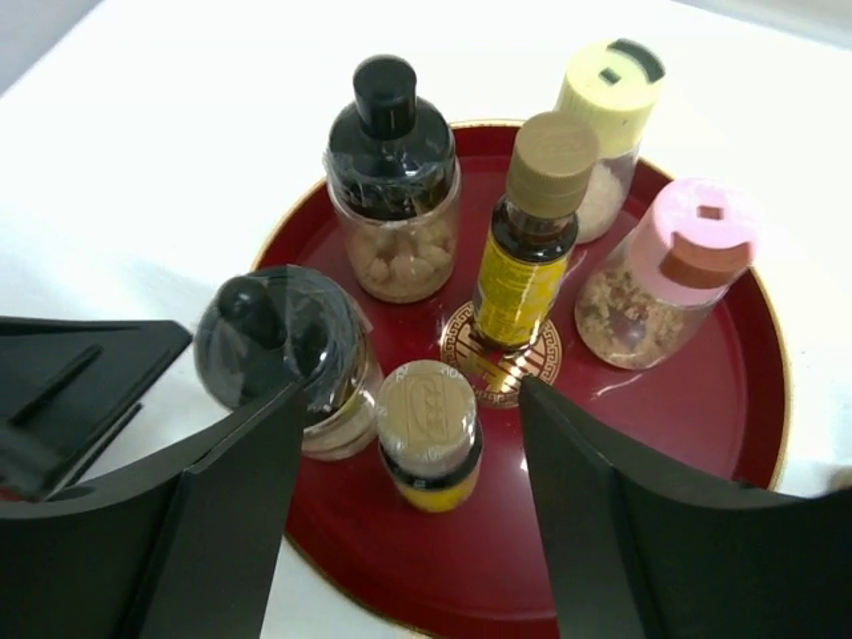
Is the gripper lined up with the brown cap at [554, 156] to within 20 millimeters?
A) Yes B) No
B) No
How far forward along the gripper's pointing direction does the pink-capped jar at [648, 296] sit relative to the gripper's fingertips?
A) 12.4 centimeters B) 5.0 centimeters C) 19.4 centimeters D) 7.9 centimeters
D) 7.9 centimeters
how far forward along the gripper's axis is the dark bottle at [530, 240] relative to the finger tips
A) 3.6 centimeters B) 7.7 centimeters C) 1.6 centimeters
B) 7.7 centimeters
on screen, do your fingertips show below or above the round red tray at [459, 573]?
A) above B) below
A) above
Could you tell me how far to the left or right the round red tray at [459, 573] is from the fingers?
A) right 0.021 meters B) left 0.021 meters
A) right 0.021 meters
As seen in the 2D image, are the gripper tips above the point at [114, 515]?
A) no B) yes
B) yes
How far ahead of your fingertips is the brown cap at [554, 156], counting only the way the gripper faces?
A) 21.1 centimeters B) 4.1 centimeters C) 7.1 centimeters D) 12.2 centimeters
C) 7.1 centimeters
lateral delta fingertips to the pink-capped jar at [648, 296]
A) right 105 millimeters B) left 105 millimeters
A) right 105 millimeters
